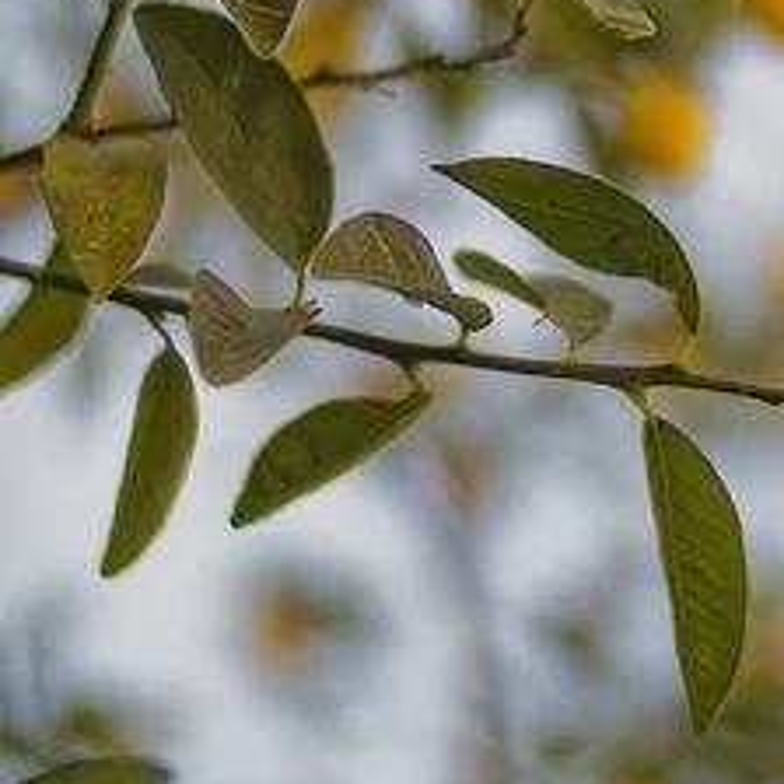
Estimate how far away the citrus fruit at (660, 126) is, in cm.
209.5
